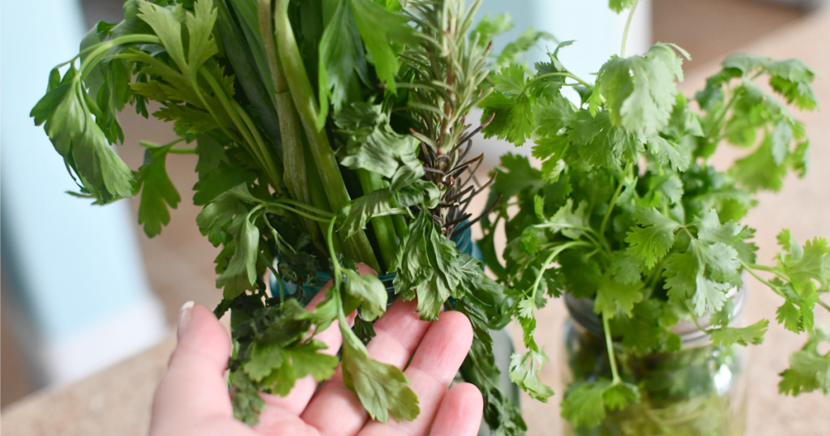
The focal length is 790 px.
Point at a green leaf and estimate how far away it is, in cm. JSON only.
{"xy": [83, 140], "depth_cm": 27.6}
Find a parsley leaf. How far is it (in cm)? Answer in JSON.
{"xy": [376, 382], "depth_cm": 29.1}
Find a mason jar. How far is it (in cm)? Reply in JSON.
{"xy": [661, 378], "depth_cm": 37.6}
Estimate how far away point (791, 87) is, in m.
0.353
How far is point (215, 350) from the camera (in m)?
0.292
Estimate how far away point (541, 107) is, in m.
0.308
